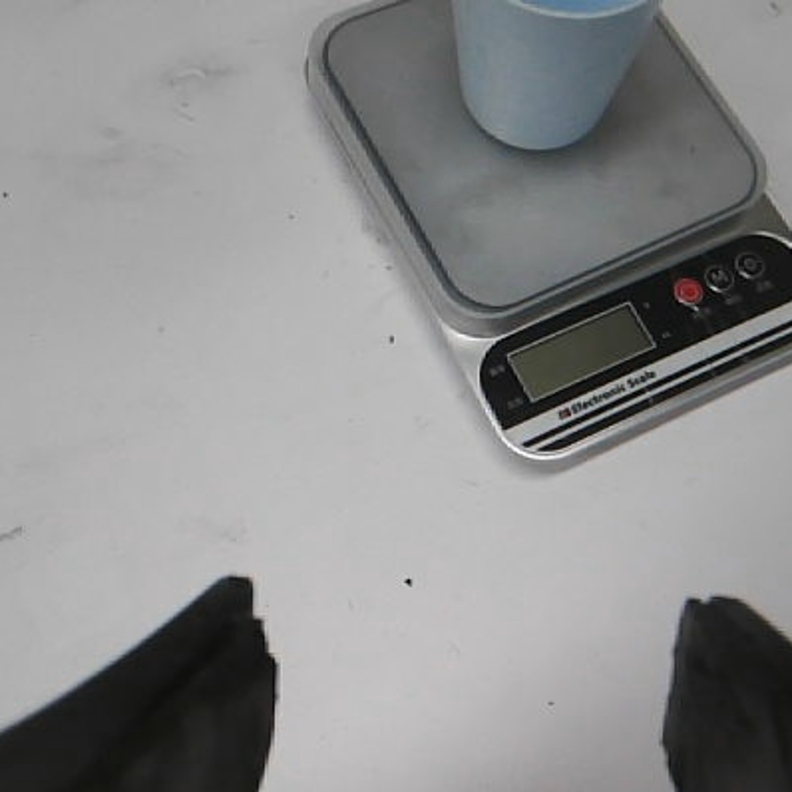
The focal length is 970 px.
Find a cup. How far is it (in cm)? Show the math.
Position in the image: (542, 60)
Opposite edges: (460, 74), (623, 74)
Apparent span = 623 - 460 = 163 px
Physical span: about 5.7 cm
Depth = focal length * physical span / apparent span = 970 * 5.7 / 163 = 33.9 cm
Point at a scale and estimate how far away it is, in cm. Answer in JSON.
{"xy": [617, 277], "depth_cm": 37.0}
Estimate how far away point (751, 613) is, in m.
0.11
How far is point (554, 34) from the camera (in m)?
0.30
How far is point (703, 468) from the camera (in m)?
0.37
